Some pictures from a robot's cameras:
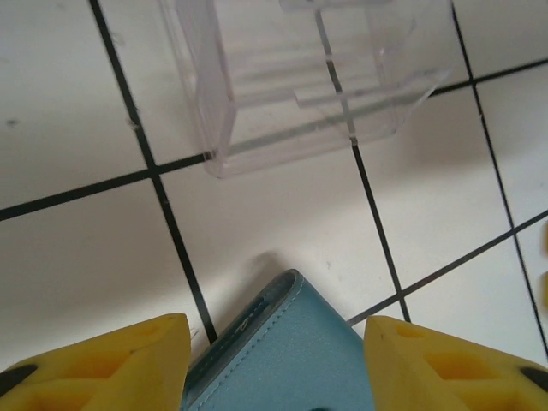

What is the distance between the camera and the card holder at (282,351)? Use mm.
The distance between the lens and the card holder at (282,351) is 137 mm.
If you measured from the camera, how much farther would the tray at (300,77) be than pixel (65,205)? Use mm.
In this image, the tray at (300,77) is behind pixel (65,205) by roughly 37 mm.
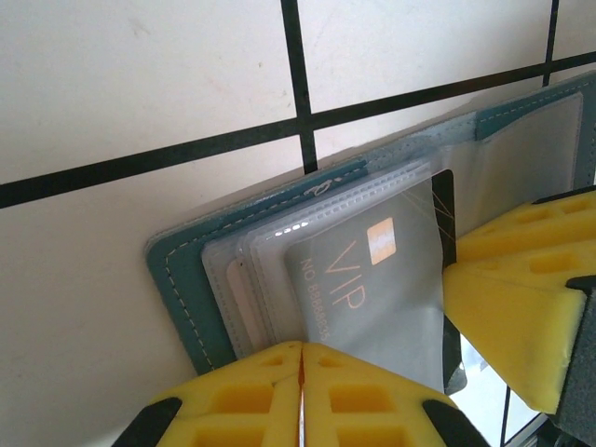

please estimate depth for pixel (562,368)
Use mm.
The distance from the camera to pixel (562,368) comes out to 81 mm.
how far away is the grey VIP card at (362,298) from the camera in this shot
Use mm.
The distance from the camera to the grey VIP card at (362,298) comes out to 98 mm.
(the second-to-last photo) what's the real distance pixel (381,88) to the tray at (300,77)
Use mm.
The real-world distance between pixel (381,88) and the tray at (300,77) is approximately 49 mm.
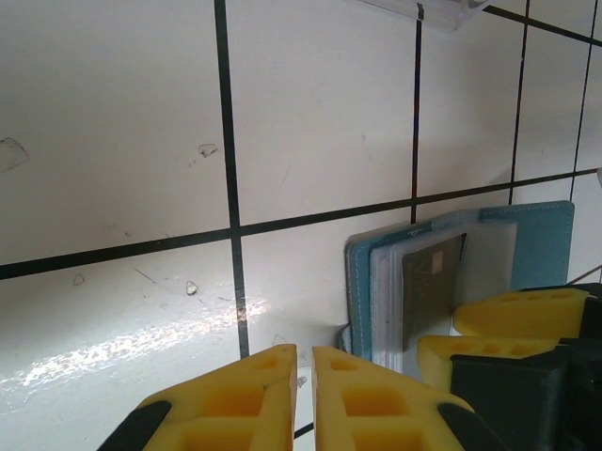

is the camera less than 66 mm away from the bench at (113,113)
No
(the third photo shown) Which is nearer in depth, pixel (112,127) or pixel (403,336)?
In the comparison between pixel (112,127) and pixel (403,336), the closer to the camera is pixel (112,127).
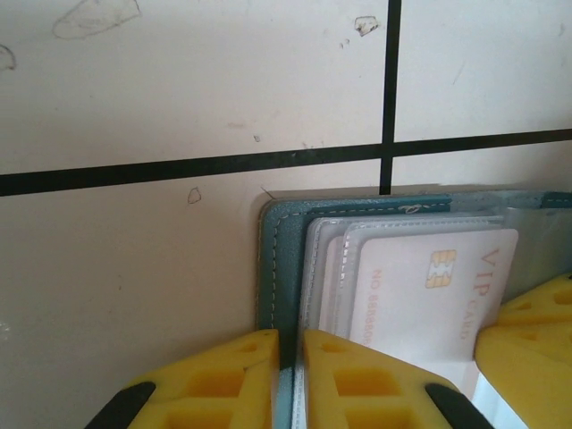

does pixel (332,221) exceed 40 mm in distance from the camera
Yes
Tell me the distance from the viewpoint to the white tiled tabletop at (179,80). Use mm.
Relative to the camera, the white tiled tabletop at (179,80) sits at a depth of 71 mm.
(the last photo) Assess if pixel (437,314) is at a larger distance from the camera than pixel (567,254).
No
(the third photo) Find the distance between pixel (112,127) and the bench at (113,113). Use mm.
A string stretched from pixel (112,127) to the bench at (113,113) would measure 4 mm.
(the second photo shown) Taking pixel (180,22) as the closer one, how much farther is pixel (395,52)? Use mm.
The additional distance from the camera to pixel (395,52), beyond pixel (180,22), is 26 mm.
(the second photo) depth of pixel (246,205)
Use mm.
Pixel (246,205) has a depth from the camera of 82 mm.
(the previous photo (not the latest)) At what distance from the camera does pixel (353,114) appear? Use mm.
The camera sees pixel (353,114) at a depth of 159 mm.
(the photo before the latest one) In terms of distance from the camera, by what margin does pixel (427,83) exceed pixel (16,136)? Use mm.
With pixel (16,136) set to zero depth, pixel (427,83) sits at 86 mm.
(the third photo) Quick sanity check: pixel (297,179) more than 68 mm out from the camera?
Yes
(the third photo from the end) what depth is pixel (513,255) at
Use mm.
Measured from the camera, pixel (513,255) is 100 mm away.
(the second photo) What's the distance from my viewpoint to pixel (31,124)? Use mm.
Looking through the camera, pixel (31,124) is about 62 mm away.
